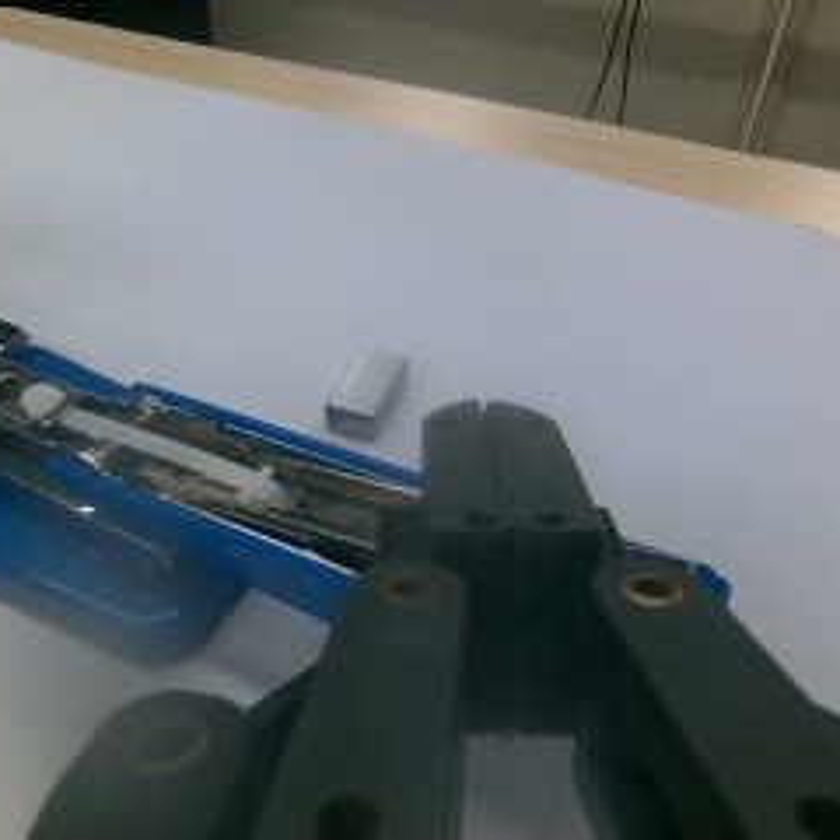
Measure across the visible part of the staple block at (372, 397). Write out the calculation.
Physical size ≈ 1.4 cm
Opposite edges: (340, 381), (390, 406)
Size in pixels = √((390 − 340)² + (406 − 381)²) = 56 px
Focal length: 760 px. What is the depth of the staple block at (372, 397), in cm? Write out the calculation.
Distance = focal length × physical size ÷ size in pixels = 760 × 1.4 ÷ 56 = 19.0 cm
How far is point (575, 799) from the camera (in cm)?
12.2
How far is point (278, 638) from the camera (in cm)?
14.4
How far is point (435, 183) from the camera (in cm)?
27.8
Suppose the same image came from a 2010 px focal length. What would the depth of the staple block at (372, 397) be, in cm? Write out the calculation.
Distance = focal length × physical size ÷ size in pixels = 2010 × 1.4 ÷ 56 = 50.2 cm
